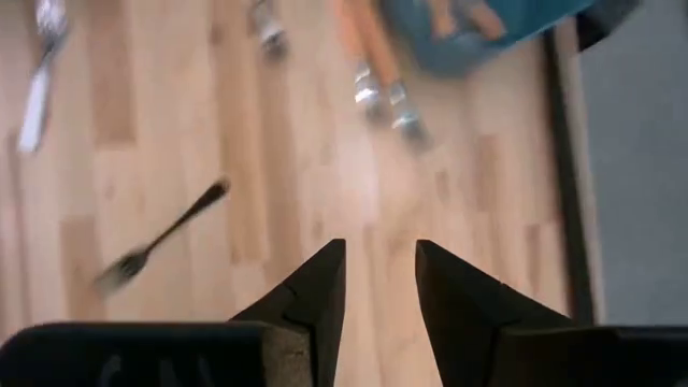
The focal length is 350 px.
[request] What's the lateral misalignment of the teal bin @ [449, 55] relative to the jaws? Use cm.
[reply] About 10.9 cm to the right.
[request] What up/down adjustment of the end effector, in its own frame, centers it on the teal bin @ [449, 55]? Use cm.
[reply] It's 6.6 cm up.
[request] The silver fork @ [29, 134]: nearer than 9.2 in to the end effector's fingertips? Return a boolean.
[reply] False
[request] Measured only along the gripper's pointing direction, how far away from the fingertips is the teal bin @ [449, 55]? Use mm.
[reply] About 343 mm along the axis.
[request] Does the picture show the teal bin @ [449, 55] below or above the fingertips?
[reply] In the picture, the teal bin @ [449, 55] is above the fingertips.
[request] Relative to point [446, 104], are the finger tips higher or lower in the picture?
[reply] The finger tips are lower in the picture.
